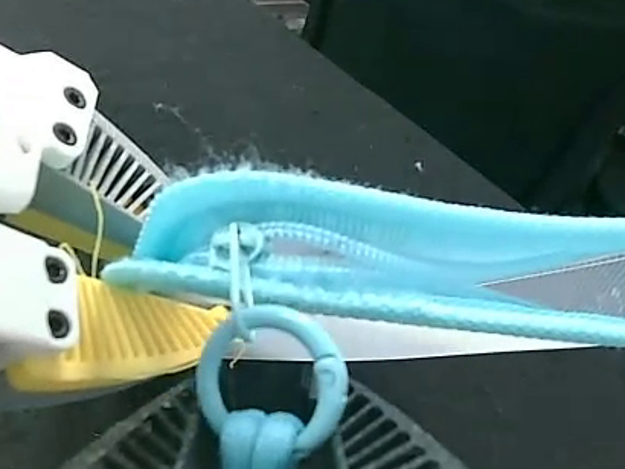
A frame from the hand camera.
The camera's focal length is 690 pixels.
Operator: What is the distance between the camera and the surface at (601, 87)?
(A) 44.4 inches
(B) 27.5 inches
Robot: (B) 27.5 inches
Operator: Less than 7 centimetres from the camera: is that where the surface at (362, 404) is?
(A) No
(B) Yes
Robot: (A) No
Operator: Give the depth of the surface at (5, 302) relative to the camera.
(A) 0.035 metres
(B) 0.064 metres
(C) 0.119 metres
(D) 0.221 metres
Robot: (C) 0.119 metres
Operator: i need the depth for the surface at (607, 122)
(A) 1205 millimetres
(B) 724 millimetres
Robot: (B) 724 millimetres
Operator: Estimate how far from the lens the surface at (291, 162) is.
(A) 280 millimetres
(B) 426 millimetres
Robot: (B) 426 millimetres
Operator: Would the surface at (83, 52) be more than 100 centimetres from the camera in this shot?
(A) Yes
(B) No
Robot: (B) No
